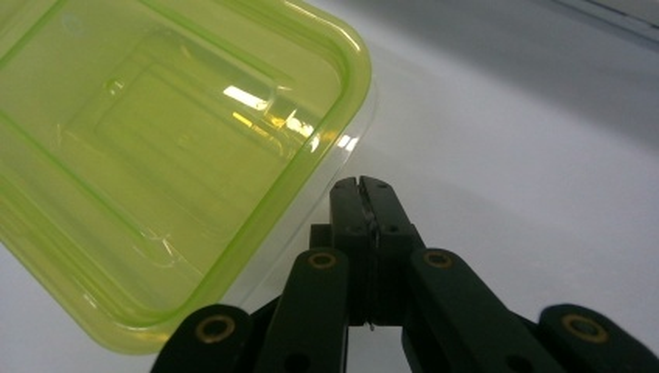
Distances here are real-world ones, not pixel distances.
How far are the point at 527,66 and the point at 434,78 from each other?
4.0 centimetres

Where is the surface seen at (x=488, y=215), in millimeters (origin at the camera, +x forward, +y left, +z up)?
(133, -63, -12)

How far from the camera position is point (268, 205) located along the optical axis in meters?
0.136

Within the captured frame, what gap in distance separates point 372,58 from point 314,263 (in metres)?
0.118

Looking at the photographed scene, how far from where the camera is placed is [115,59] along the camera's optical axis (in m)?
0.173

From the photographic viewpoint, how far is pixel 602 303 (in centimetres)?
12.1

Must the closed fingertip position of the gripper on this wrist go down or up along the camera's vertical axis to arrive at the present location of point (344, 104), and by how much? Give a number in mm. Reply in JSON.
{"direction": "up", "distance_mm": 42}

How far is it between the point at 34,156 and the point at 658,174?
0.275 m

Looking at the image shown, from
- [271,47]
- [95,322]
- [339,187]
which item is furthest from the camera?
[271,47]

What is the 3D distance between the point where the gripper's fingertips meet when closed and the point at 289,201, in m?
0.034

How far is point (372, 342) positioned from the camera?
126 mm

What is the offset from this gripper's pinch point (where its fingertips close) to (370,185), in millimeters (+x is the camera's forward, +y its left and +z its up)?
(-9, -4, 7)

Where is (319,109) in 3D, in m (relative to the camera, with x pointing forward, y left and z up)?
(0.149, 0.004, 0.034)

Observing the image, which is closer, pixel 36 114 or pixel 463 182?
pixel 463 182

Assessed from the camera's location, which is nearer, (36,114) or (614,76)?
(614,76)

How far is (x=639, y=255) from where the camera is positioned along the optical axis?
0.404ft

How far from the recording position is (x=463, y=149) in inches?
5.56

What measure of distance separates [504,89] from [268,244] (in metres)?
0.120

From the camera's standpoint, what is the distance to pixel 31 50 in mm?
183

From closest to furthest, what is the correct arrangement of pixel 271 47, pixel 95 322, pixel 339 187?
pixel 339 187 → pixel 95 322 → pixel 271 47

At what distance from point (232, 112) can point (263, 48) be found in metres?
0.037

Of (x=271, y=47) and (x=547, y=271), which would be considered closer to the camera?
(x=547, y=271)

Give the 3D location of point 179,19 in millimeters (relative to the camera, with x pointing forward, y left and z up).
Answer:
(176, 78, 87)

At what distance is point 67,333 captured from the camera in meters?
0.140

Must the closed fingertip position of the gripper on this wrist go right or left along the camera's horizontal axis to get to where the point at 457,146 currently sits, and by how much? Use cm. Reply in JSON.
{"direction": "right", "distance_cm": 4.5}

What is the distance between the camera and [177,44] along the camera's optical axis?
171 millimetres

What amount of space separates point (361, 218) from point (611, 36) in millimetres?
149
